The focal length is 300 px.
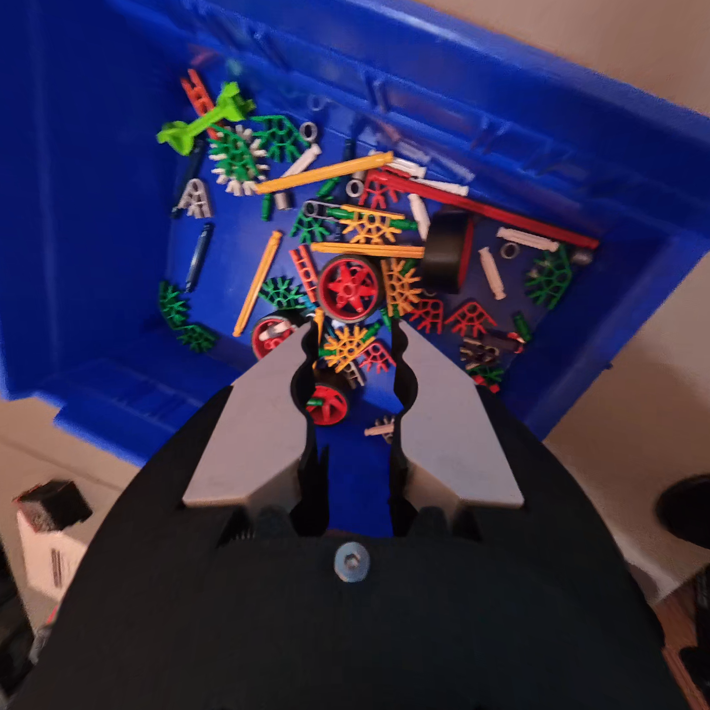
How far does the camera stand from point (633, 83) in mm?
144

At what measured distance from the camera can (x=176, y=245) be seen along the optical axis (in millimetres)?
222

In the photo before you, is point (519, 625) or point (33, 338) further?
point (33, 338)

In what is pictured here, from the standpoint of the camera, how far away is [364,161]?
16.5 cm

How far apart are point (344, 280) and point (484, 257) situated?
0.086 metres

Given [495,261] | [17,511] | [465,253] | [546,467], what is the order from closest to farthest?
[546,467] < [465,253] < [495,261] < [17,511]

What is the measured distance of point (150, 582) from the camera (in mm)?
50

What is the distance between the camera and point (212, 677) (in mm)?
38

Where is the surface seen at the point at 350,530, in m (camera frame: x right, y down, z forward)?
(-0.002, 0.102, 0.173)

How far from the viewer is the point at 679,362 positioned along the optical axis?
18.4cm

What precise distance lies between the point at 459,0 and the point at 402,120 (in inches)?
3.28

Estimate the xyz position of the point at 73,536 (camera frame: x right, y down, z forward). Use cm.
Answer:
(-39.8, 25.7, 42.2)

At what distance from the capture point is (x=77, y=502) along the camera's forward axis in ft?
1.220

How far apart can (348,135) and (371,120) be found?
0.037 meters

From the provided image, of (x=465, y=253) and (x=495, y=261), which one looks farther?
(x=495, y=261)

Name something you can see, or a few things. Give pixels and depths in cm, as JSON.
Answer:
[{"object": "blue bin", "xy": [634, 184], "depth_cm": 10.2}, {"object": "red wheel", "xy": [348, 288], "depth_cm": 19.2}, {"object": "yellow connector", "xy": [347, 347], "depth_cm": 21.1}]

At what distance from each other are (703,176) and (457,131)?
0.078 meters

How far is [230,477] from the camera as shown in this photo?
67mm
